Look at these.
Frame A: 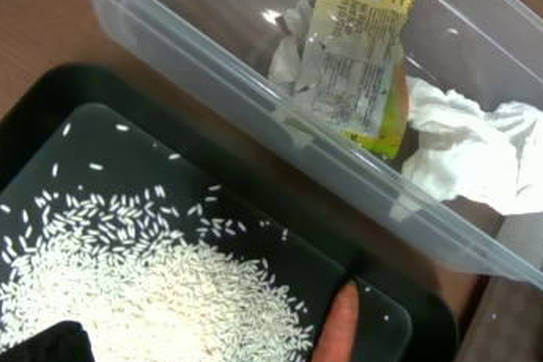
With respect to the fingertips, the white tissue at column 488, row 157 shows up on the right side of the frame.
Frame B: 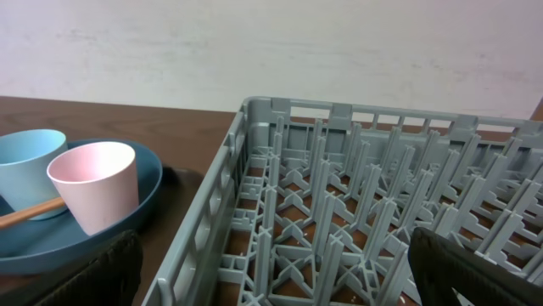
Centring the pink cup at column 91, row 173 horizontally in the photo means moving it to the right.
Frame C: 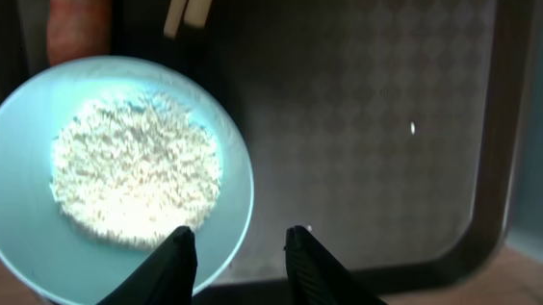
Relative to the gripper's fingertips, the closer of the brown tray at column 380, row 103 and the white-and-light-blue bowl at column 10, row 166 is the white-and-light-blue bowl.
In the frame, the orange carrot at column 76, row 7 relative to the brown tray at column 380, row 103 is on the left.
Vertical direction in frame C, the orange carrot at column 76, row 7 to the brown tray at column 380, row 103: down.
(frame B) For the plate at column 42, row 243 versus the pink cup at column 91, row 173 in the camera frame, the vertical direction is down.
